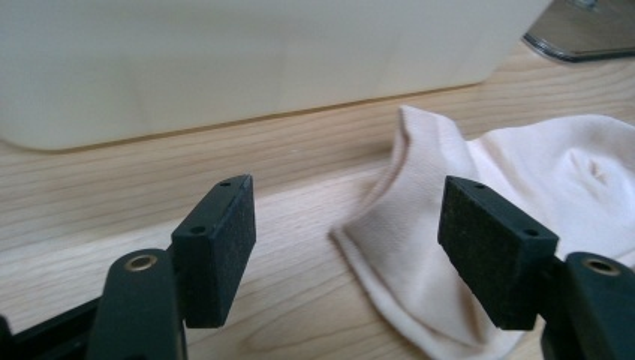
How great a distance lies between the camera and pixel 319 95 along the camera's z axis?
16.3 centimetres

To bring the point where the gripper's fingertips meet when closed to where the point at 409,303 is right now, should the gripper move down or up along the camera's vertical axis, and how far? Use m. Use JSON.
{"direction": "down", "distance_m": 0.039}

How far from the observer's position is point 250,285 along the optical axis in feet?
0.390

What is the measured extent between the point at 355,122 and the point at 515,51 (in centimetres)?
18.5

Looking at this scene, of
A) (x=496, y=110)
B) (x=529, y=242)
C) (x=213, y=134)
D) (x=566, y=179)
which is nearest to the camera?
(x=529, y=242)

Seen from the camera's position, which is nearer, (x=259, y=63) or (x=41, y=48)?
(x=41, y=48)

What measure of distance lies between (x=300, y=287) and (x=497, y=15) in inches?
6.54

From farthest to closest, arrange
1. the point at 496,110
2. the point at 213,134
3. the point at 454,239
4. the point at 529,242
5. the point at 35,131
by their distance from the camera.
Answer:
the point at 496,110 → the point at 213,134 → the point at 35,131 → the point at 454,239 → the point at 529,242

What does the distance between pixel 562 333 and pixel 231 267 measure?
0.070m

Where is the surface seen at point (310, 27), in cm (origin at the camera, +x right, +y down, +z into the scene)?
(-0.3, -5.9, 12.6)

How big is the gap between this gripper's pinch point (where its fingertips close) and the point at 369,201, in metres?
0.023

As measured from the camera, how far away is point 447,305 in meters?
0.125

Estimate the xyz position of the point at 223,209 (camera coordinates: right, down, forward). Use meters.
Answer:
(-0.022, 0.007, 0.078)

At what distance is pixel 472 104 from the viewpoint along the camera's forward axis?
212mm

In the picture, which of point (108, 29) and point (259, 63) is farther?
point (259, 63)

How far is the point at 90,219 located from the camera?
0.394 feet

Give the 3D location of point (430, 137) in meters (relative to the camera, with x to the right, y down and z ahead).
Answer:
(0.047, -0.018, 0.137)

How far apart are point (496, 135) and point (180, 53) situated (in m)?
0.158

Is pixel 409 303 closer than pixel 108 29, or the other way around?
pixel 108 29

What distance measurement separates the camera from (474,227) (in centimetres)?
8.3

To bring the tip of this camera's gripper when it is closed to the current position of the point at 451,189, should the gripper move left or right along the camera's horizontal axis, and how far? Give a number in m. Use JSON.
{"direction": "right", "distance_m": 0.029}

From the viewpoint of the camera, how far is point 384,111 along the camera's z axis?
189 millimetres

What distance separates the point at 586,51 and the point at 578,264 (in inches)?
12.67

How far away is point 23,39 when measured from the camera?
0.297 ft

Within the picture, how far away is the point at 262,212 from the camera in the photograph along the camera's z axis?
13.7cm

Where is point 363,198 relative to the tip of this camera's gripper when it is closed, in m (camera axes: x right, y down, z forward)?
(0.011, 0.001, 0.037)

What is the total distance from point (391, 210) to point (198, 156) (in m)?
0.087
